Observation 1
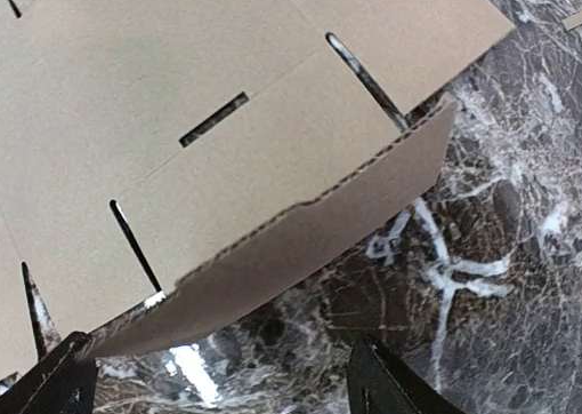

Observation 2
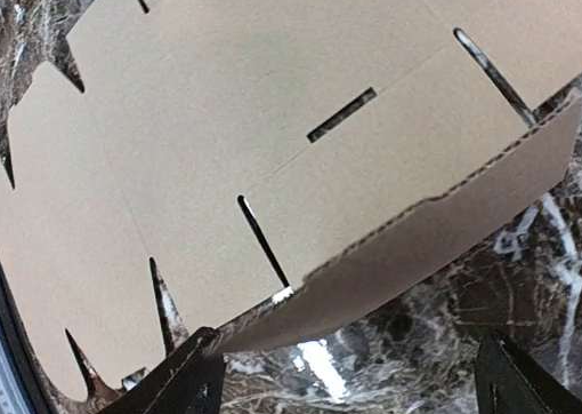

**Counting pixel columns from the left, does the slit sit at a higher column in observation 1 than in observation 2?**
No

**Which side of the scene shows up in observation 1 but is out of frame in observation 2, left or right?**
Right

